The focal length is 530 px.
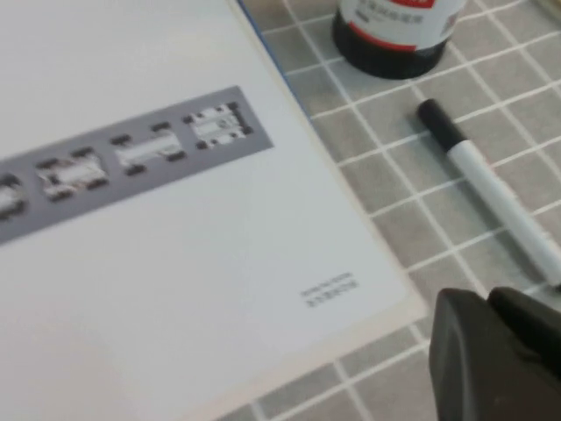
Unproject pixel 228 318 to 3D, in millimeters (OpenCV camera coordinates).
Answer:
(-25, 48, 250)

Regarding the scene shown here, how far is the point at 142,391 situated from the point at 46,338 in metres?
0.049

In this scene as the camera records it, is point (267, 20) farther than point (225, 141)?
Yes

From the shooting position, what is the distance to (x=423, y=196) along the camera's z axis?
33.5cm

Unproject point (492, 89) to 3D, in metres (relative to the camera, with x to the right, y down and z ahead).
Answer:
(0.148, -0.089, 0.379)

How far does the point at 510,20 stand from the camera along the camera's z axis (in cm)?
41.1

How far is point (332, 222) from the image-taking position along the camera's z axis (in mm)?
280

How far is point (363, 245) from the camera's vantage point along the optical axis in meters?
0.278

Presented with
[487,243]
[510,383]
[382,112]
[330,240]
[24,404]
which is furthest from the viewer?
[382,112]

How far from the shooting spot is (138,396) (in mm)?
231

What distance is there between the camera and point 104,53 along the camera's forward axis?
1.050ft

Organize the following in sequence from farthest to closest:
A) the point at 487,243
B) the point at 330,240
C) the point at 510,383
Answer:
the point at 487,243 > the point at 330,240 > the point at 510,383

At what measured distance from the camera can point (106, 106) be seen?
11.80 inches

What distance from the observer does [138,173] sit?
0.280 m

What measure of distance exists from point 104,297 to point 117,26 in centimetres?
17.8

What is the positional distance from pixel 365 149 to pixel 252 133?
0.086m

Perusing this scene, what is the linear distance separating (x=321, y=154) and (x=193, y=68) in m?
0.095

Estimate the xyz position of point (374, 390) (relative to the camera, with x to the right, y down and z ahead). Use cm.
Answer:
(4.7, 8.9, 27.2)

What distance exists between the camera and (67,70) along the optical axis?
0.311m

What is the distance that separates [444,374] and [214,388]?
151 millimetres

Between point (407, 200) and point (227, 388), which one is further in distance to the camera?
point (407, 200)

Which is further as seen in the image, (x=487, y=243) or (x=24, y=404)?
(x=487, y=243)

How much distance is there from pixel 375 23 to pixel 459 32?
0.306 feet
